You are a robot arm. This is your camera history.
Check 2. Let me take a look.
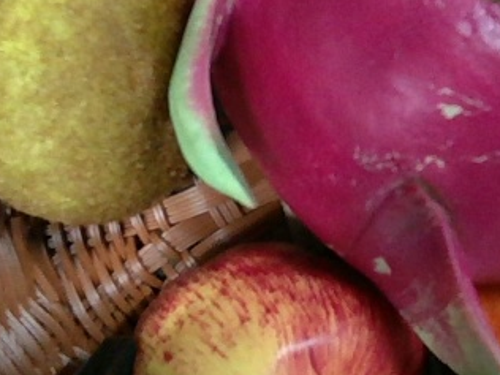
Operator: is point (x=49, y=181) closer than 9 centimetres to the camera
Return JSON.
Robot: {"result": false}
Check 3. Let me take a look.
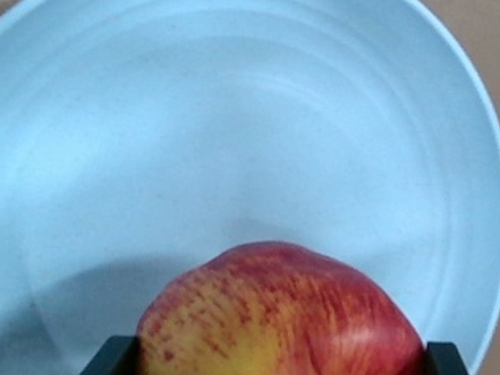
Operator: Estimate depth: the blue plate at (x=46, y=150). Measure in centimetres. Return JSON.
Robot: {"result_cm": 17.8}
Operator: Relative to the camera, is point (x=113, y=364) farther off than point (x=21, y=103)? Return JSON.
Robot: {"result": false}
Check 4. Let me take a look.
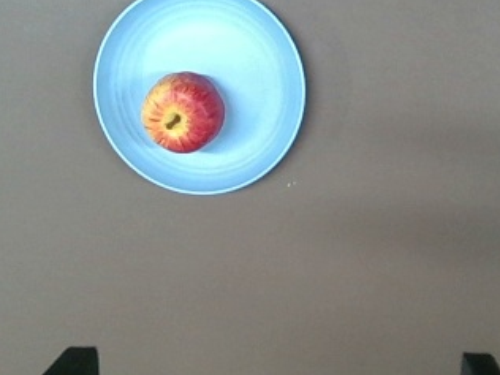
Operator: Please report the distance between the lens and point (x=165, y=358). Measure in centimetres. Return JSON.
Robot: {"result_cm": 67.7}
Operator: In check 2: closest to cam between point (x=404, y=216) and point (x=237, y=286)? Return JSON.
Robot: {"result": "point (x=404, y=216)"}
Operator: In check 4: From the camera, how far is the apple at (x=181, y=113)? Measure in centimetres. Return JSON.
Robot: {"result_cm": 54.5}
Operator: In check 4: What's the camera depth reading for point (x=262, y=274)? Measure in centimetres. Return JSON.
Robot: {"result_cm": 64.1}
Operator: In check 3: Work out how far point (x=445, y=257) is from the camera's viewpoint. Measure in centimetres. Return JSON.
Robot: {"result_cm": 22.5}
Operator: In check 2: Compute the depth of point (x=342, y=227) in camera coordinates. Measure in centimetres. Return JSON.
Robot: {"result_cm": 12.0}
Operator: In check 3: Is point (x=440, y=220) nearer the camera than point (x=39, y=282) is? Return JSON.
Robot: {"result": false}
